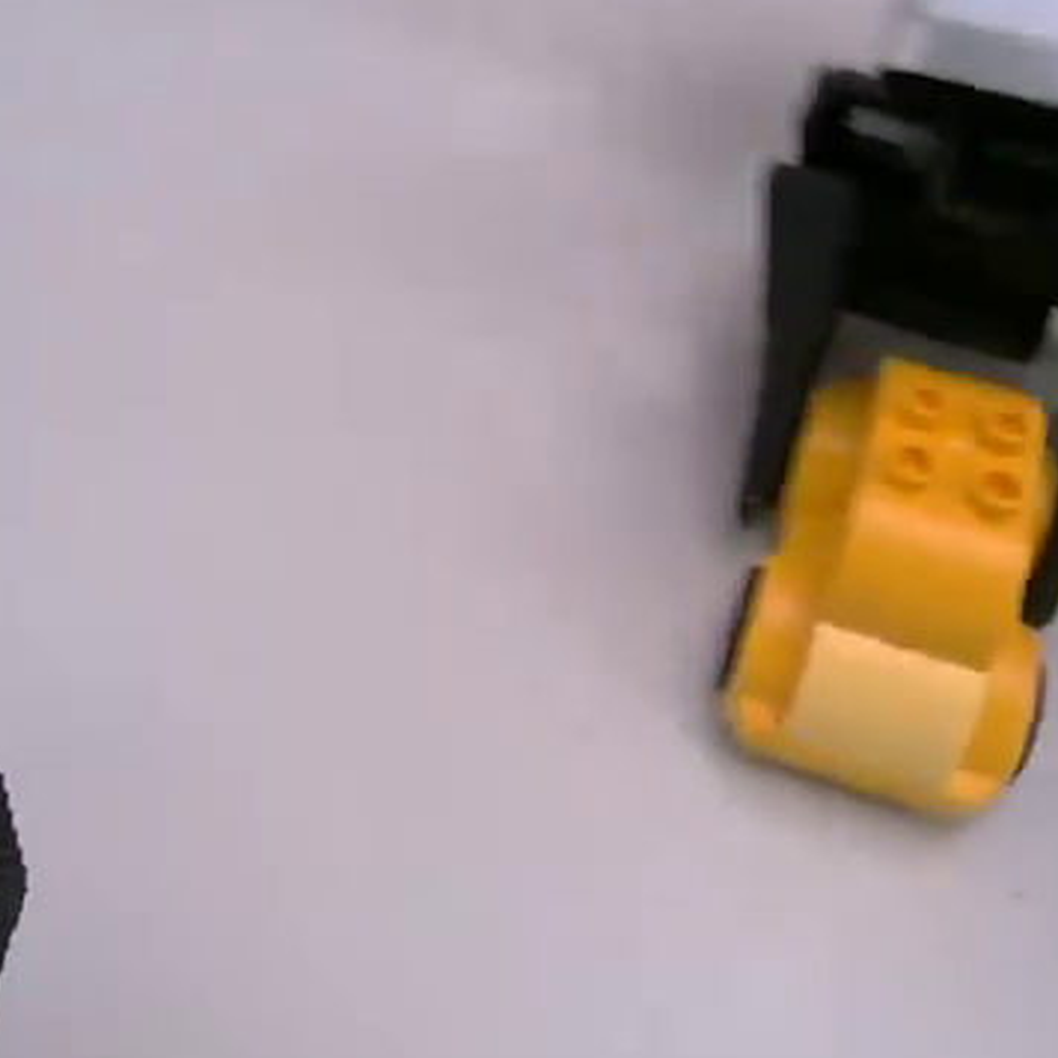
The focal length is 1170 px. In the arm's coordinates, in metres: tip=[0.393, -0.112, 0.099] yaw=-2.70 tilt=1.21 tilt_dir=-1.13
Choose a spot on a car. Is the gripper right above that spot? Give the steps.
Car: pixel (925, 512)
Spot straight below the gripper: below the image
Gap right in the image: about 0.065 m
Gap up in the image: about 0.094 m
Image right, in the arm's axes = (cos(yaw), sin(yaw)) = (cos(-2.70), sin(-2.70)) = (-0.904, -0.427)
Image up, in the arm's axes = (-sin(yaw), cos(yaw)) = (0.427, -0.904)
Move = gap right * image right + gap up * image up = 0.065 * (-0.904, -0.427) + 0.094 * (0.427, -0.904) = (-0.019, -0.113) m
Goal = tip + move = (0.393, -0.112) + (-0.019, -0.113) = (0.374, -0.225) m
Distance to move = sqrt((-0.019)^2 + (-0.113)^2) = 0.115 m
Lined up (within 0.02 m)? 0.115 >= 0.02, so no
